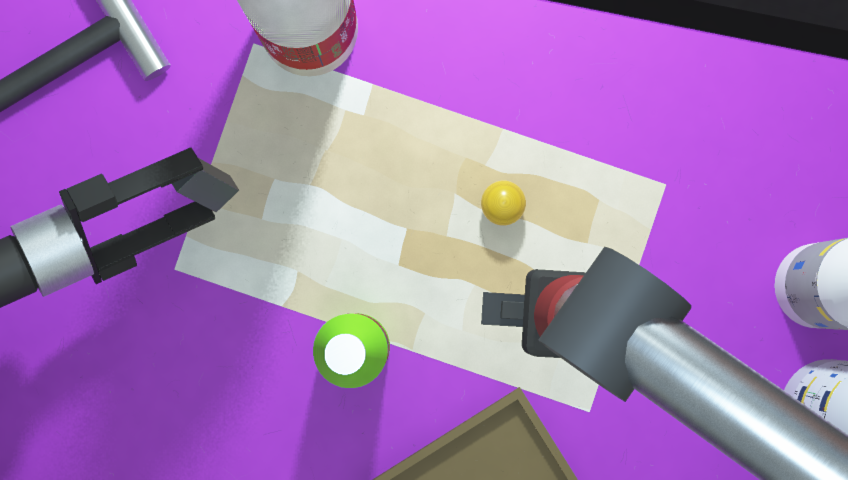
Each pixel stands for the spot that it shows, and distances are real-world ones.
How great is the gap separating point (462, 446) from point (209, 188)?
322 millimetres

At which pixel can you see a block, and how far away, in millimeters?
[207,187], 1316 millimeters

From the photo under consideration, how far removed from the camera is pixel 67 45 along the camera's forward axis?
1394 millimetres

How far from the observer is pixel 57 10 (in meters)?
1.42

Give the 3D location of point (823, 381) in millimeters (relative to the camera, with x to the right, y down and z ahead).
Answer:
(330, 117, 1302)

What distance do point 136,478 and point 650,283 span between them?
0.67 meters

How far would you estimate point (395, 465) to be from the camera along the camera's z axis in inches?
55.00

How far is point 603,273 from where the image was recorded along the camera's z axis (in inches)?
35.29

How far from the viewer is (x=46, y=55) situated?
139.5 centimetres

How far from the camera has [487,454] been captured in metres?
1.40

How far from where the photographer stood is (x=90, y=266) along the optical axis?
1.28 meters

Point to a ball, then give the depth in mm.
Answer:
[503,203], 1374 mm

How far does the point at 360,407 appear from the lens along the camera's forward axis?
4.612 ft

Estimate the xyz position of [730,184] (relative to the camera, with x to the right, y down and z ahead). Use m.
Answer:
(0.275, -0.050, 1.416)

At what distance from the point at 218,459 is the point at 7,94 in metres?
0.37

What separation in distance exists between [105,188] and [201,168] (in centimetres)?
8.0

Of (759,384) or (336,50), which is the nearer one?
(759,384)

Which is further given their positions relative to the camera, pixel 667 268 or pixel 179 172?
pixel 667 268
